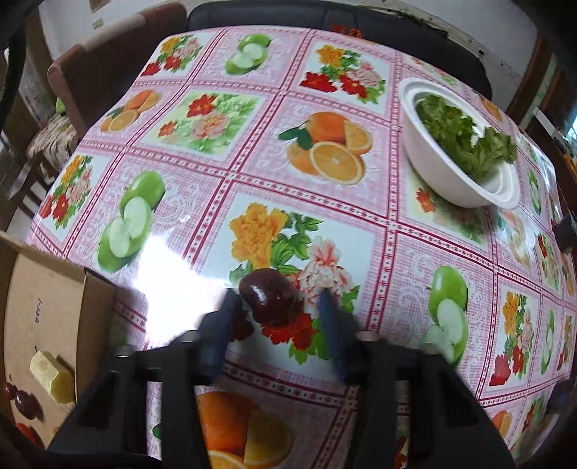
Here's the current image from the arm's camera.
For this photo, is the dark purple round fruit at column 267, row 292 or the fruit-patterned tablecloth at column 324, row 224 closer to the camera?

the dark purple round fruit

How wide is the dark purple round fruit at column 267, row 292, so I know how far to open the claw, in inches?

~1.0 in

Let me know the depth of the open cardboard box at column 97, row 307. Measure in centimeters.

~9.8 cm

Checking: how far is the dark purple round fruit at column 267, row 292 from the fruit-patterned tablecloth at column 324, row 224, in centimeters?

~6.3 cm

